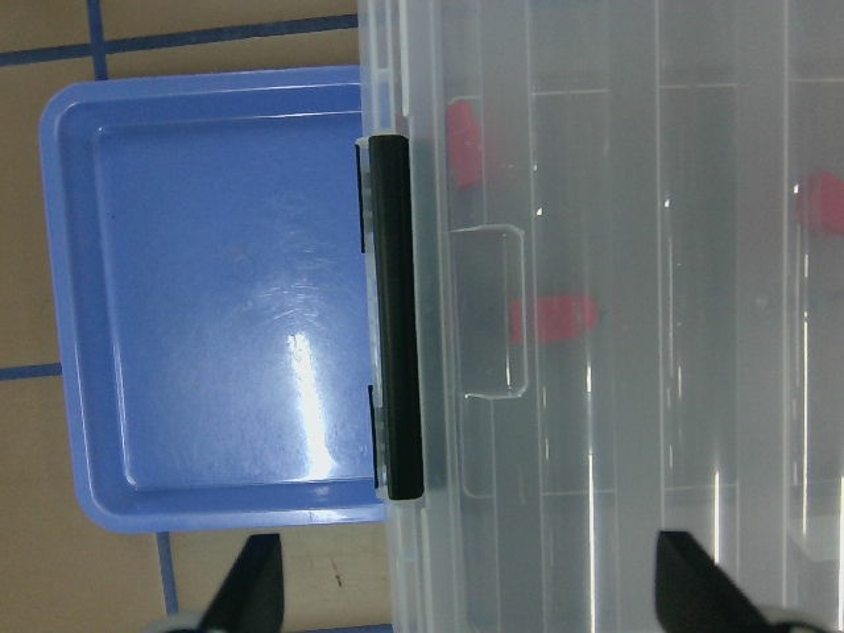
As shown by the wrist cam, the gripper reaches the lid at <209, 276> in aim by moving up.
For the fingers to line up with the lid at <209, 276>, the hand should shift 178mm to the left.
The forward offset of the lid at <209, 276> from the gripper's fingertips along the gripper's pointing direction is 315mm.
